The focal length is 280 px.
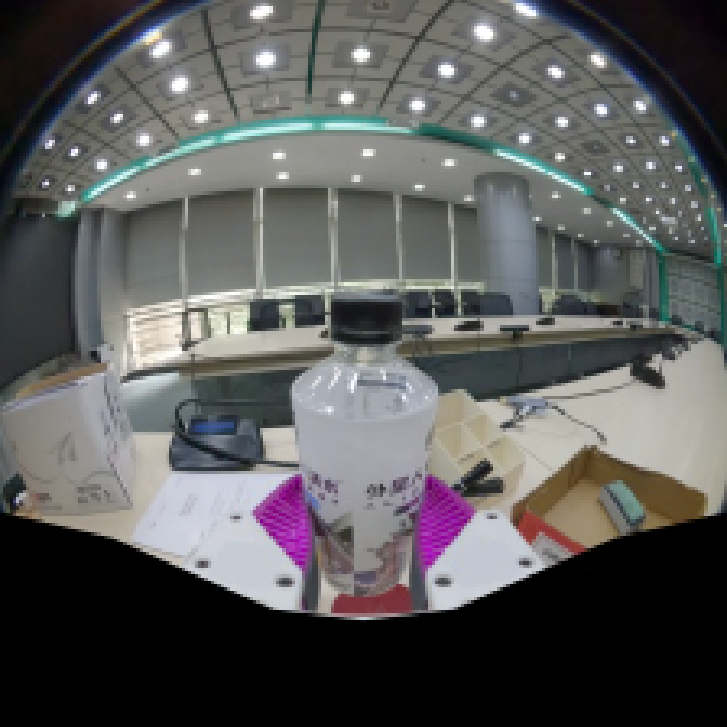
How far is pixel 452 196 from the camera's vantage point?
16.482ft

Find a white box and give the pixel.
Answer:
(66, 426)

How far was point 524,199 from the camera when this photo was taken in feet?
11.275

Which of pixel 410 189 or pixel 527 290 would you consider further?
pixel 410 189

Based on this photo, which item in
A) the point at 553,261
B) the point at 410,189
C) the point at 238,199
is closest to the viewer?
the point at 238,199

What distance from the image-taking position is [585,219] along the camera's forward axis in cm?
449.6

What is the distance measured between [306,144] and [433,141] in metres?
1.619

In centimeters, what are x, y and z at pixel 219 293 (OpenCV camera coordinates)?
(-255.2, -119.2, 438.7)

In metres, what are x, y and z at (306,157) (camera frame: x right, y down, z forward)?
(-0.823, -2.876, 3.149)

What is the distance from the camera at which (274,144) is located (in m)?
2.593

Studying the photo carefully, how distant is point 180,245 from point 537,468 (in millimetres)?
5440

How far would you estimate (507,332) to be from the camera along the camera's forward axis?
5.924 ft

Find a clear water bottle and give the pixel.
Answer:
(361, 449)

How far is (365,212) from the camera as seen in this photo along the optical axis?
5.003 metres

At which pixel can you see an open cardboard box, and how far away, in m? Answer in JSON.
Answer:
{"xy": [579, 501], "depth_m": 0.297}

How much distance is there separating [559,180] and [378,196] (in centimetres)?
358.0

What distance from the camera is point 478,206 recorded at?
396.7 centimetres

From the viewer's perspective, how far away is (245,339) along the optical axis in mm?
2116

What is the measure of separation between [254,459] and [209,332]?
4.651 m

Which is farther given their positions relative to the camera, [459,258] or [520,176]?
[459,258]
